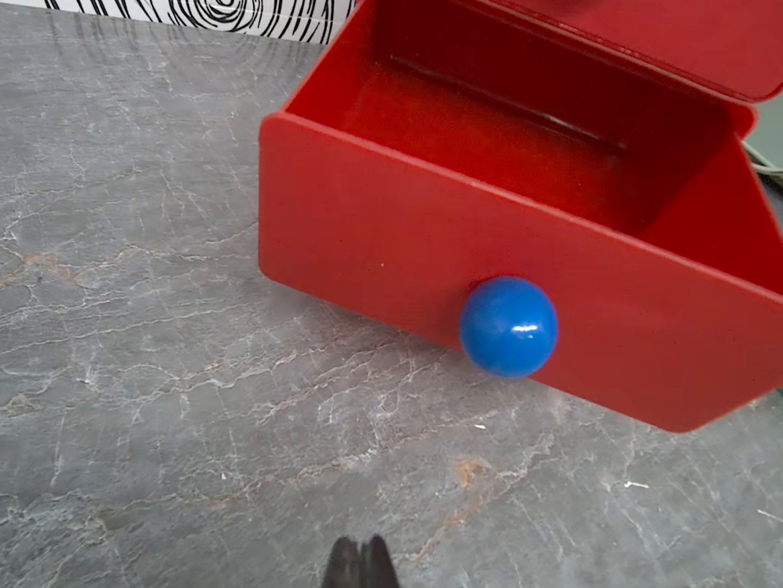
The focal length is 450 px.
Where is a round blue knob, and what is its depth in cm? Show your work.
Pixel: (510, 318)
Endpoints: (459, 327), (557, 327)
Apparent size = 557 - 459 = 98 px
Real size ≈ 2.8 cm
Depth = focal length × real size / apparent size = 450 × 2.8 / 98 = 12.9 cm
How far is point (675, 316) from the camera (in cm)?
13.5
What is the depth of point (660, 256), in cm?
12.4
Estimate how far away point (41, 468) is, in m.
0.19
